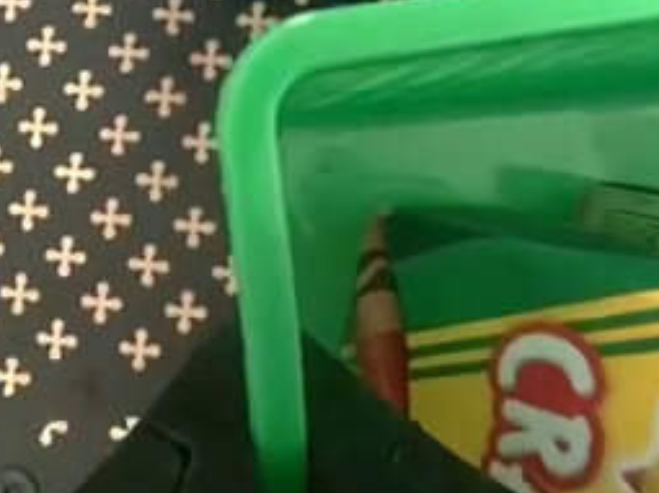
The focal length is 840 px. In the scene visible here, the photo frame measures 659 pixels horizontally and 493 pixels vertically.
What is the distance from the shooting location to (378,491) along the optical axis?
2.60 inches

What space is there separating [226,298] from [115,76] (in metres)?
0.087

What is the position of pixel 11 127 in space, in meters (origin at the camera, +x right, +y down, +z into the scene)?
(-0.112, -0.042, 0.281)

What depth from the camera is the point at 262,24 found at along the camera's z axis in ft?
0.940

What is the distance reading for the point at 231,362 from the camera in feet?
0.292

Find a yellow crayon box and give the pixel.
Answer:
(657, 422)

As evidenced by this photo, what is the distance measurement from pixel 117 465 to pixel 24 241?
234mm

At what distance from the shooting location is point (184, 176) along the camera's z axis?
0.935 feet

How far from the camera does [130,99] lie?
0.931ft

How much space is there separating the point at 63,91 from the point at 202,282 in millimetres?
83

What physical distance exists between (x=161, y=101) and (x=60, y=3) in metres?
0.051

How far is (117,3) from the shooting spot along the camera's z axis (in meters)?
0.284

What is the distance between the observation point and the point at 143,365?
28.4cm

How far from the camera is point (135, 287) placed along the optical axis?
0.930 feet

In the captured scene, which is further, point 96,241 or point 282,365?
point 96,241

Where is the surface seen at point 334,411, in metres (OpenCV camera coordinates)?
(0.000, 0.015, 0.080)
